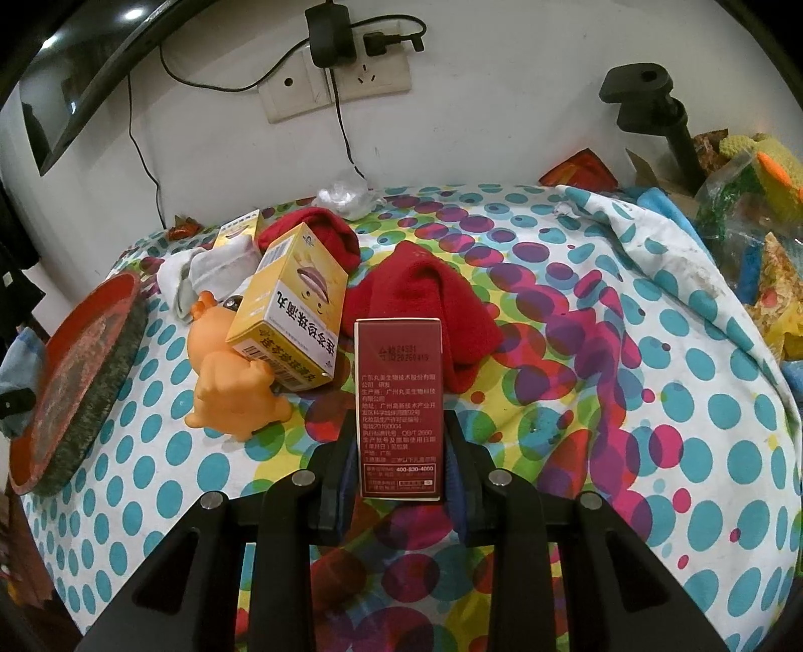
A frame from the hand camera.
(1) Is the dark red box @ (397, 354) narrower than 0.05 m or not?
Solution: Yep
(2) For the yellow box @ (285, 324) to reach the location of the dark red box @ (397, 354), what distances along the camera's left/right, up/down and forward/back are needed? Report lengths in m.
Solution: 0.050 m to the right, 0.011 m down and 0.034 m back
